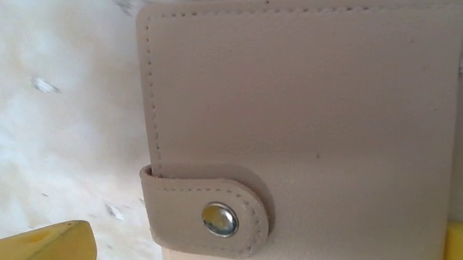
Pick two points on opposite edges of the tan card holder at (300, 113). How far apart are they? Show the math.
Physical span ≈ 6.8 cm
Edges: (150, 153), (452, 153)
Apparent span = 452 - 150 = 302 px
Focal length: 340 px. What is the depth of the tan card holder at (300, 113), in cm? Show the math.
Depth = focal length · physical span / apparent span = 340 · 6.8 / 302 = 7.7 cm
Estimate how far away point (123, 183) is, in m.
0.124
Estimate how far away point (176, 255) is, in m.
0.092
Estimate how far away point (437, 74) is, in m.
0.067
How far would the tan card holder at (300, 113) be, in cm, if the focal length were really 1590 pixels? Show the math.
Depth = focal length · physical span / apparent span = 1590 · 6.8 / 302 = 35.8 cm
